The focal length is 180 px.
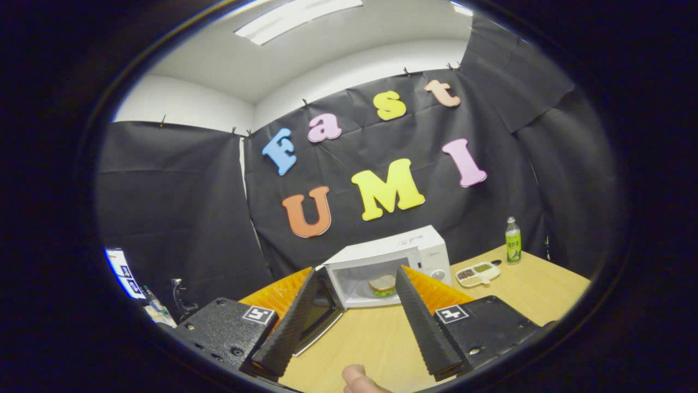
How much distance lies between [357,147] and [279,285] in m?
1.000

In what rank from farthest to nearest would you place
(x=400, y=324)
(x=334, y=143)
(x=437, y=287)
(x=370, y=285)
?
(x=334, y=143) > (x=370, y=285) > (x=400, y=324) > (x=437, y=287)

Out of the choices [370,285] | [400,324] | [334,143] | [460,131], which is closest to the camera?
[400,324]

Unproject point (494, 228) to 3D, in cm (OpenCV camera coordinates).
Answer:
(78.2, 17.9, 71.4)

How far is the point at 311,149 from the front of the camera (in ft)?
3.508

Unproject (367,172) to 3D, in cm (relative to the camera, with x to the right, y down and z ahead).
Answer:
(9.1, -17.7, 98.6)

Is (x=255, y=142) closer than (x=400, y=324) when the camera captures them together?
No

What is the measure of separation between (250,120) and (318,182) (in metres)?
1.588

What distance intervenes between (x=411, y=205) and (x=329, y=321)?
2.401 feet

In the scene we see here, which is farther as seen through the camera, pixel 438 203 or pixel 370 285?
pixel 438 203

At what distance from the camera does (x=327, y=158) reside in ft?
3.459

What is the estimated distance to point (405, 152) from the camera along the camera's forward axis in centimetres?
92.4

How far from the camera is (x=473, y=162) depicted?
2.559ft

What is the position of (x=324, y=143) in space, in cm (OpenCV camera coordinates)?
(-17.8, -41.4, 106.7)

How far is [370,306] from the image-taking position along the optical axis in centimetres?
54.1

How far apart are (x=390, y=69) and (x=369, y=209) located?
138.5 cm

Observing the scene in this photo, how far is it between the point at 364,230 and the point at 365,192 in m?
0.238

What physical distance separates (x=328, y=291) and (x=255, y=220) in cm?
75.9

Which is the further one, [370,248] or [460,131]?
[460,131]

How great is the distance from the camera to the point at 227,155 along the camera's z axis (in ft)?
3.369

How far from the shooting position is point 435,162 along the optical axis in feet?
2.825

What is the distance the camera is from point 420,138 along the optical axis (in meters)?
0.895

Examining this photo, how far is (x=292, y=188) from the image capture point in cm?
104.1
